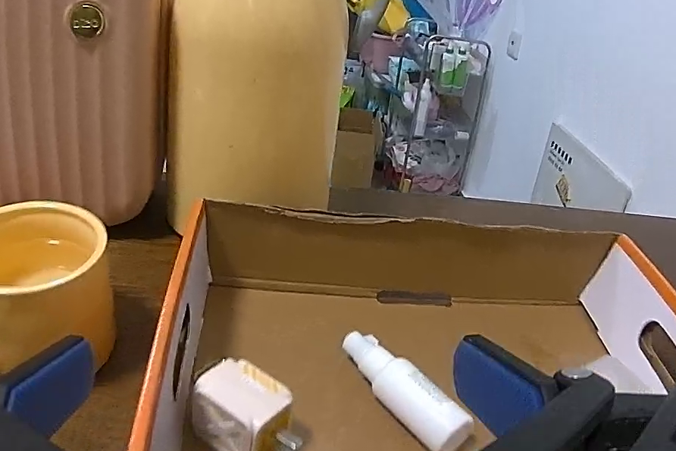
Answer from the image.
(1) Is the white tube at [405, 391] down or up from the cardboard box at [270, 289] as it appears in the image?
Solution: down
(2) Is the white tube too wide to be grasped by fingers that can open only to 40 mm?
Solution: no
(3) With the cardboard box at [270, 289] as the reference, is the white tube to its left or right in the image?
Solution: right
